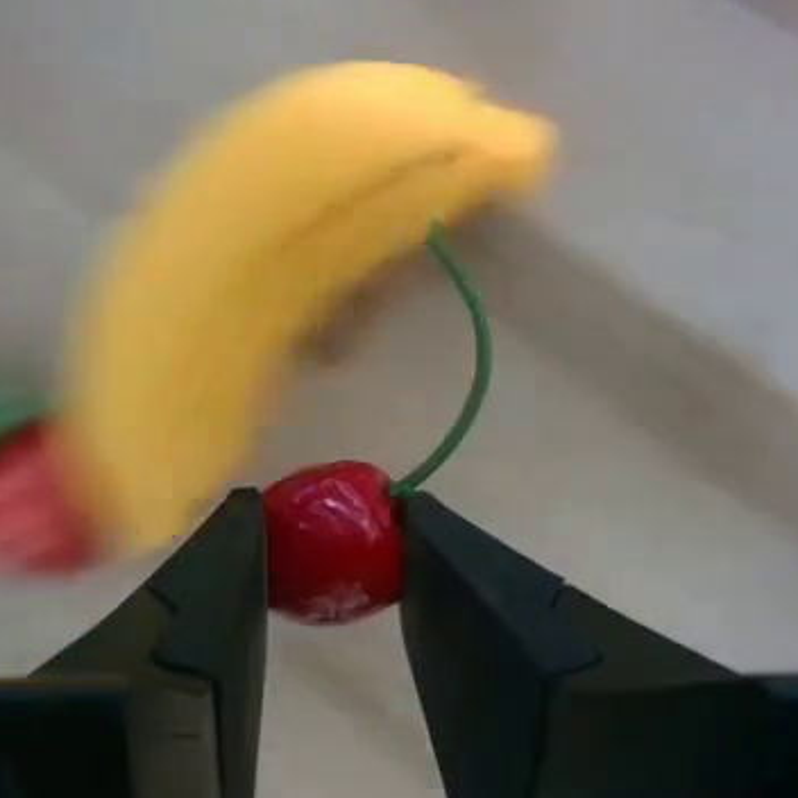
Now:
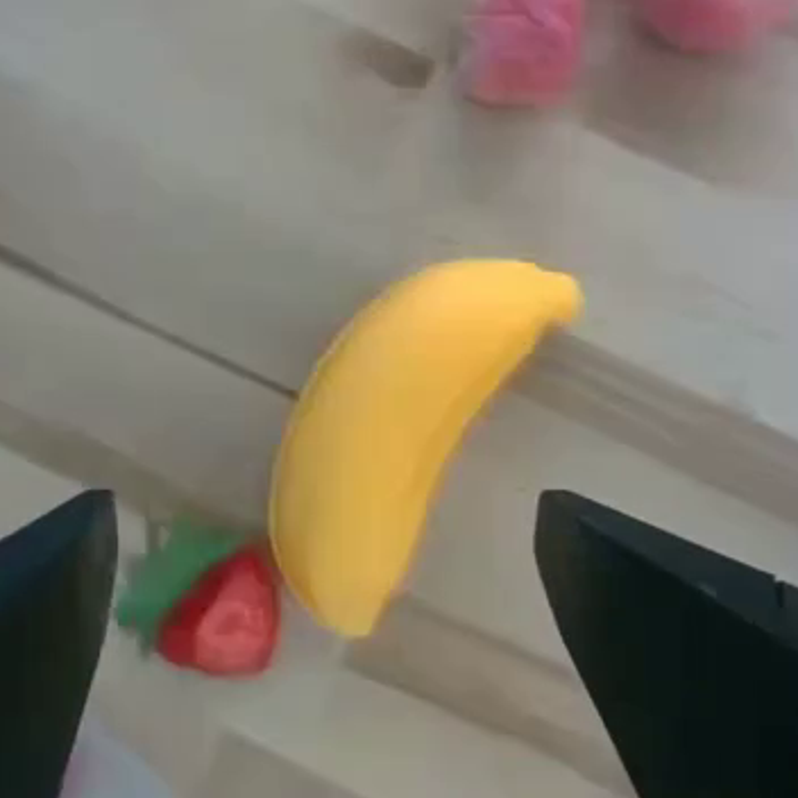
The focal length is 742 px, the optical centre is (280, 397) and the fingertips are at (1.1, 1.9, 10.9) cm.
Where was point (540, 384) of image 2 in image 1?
[480, 281]
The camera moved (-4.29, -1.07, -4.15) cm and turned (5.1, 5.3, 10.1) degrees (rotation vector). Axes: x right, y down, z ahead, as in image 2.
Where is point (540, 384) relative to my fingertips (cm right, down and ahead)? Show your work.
In image 1: (480, 281)
Lens distortion: small
With the camera's turn undone = (480, 281) rotated by (-5.1, -5.3, -10.1) degrees = (390, 323)
Disparity in x = 390 - 540 = -150 px
Pixels from centre = 390 - 280 = 110 px
Depth = (focal length * move right - pixels from centre * move ahead) / disparity = (742 * (-4.29) - 110 * (-4.15)) / (-150) = (-3183.18 - (-456.5)) / (-150) = -2726.68 / (-150) = 18.2 cm
Right of the camera = (x - centre x) * depth / focal length = (540 - 280) * 18.2 / 742 = 6.4 cm
Down from the camera = (y - centre y) * depth / focal length = (384 - 397) * 18.2 / 742 = -0.3 cm
From the fingertips = (right, down, depth) - fingertips = (6.4, -0.3, 18.2) - (1.1, 1.9, 10.9) = (5.3, -2.2, 7.3) cm
Between the fingers? no
